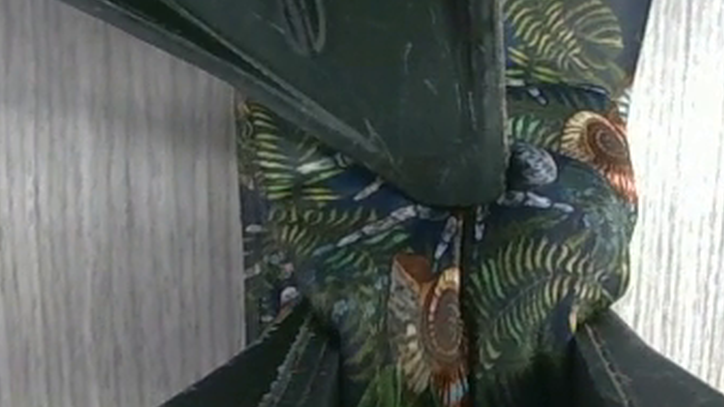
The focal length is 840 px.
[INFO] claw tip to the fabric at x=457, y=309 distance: 1.3 inches
